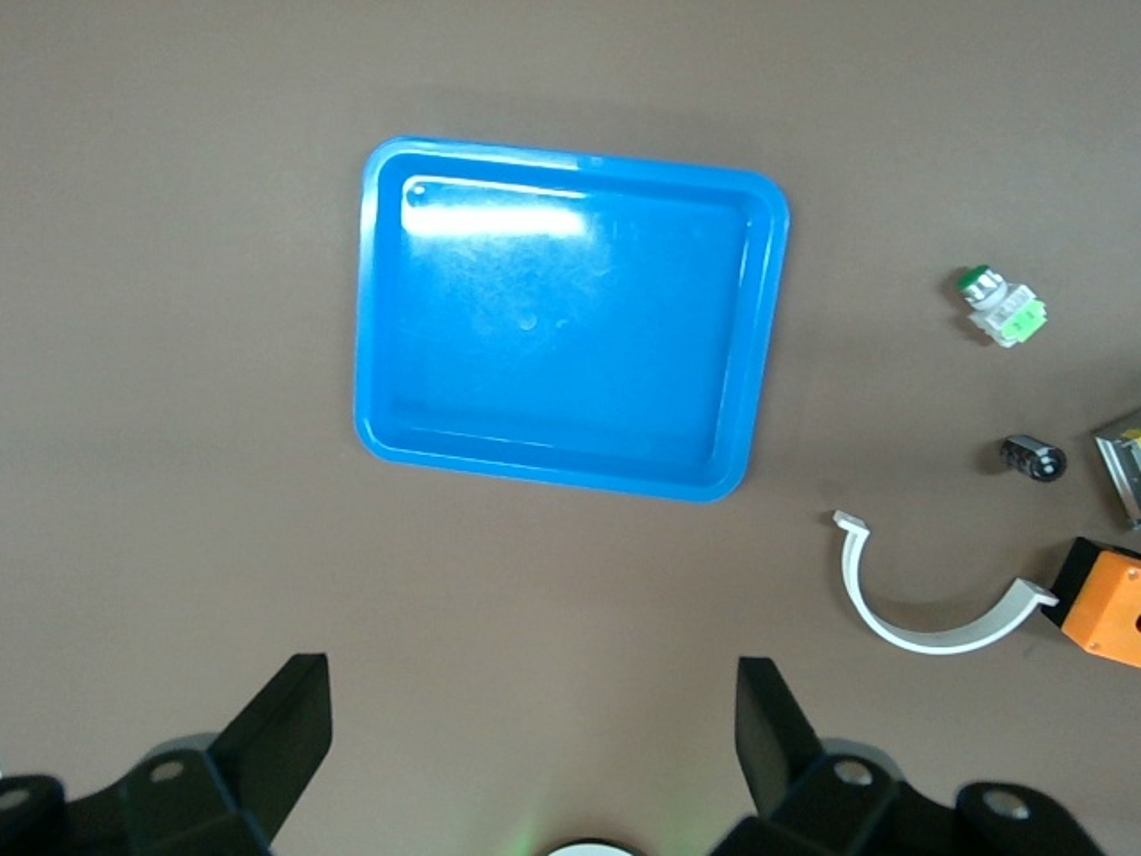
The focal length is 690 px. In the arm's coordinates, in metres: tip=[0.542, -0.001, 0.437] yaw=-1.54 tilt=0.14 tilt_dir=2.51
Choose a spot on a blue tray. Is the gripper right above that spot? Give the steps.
Blue tray: at (564, 325)
Going straight down, the gripper lands at: (608, 406)
Error right in the picture ≈ -0.036 m
Error up in the picture ≈ 0.069 m
Picture right, in the arm's axes = (cos(yaw), sin(yaw)) = (cos(-1.54), sin(-1.54)) = (0.031, -1.000)
Picture up, in the arm's axes = (-sin(yaw), cos(yaw)) = (1.000, 0.031)
Move = error right × picture right + error up × picture up = -0.036 × (0.031, -1.000) + 0.069 × (1.000, 0.031) = (0.068, 0.038) m
New position = tip + move = (0.542, -0.001) + (0.068, 0.038) = (0.610, 0.037) m
Length of the move = √(0.068² + 0.038²) = 0.078 m
Lined up (within 0.02 m)? 0.078 ≥ 0.02, so no
